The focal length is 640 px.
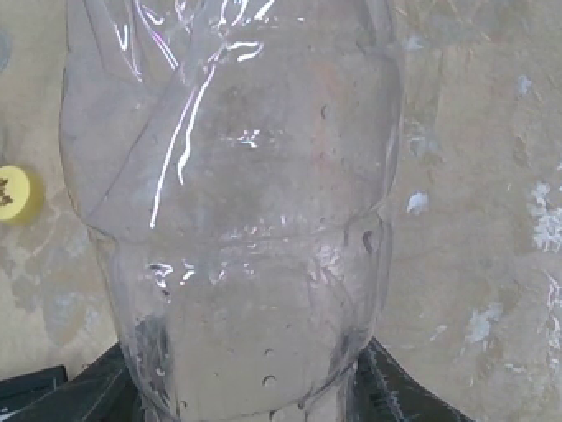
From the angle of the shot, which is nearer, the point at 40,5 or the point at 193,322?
the point at 193,322

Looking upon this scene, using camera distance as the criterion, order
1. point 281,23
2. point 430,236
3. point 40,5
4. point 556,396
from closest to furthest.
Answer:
1. point 281,23
2. point 556,396
3. point 430,236
4. point 40,5

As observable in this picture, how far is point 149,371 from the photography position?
0.090 metres

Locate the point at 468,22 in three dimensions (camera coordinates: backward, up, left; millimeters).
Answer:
(-299, 87, -87)

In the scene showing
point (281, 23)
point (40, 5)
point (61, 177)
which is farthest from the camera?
point (40, 5)

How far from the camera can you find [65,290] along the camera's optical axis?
0.319 m

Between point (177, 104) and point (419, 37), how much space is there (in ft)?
0.802

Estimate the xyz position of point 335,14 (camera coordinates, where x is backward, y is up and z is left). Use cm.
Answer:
(-8.5, 2.6, -0.7)

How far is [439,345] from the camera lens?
268mm

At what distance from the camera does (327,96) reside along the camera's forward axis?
0.085 metres

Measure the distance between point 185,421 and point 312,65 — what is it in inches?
2.04

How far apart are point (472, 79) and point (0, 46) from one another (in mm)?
251

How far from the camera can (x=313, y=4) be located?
0.274 ft

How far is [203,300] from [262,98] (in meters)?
0.028

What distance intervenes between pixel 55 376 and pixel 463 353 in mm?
180

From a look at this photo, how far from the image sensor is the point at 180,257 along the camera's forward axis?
0.275 feet

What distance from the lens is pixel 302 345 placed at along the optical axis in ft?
0.291

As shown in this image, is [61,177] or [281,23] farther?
[61,177]

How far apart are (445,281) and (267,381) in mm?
199

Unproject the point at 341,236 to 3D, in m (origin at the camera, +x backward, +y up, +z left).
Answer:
(-0.088, -0.004, -0.008)

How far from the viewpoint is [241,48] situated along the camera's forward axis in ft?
0.269

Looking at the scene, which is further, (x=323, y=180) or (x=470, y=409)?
(x=470, y=409)

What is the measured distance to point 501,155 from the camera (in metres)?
0.280
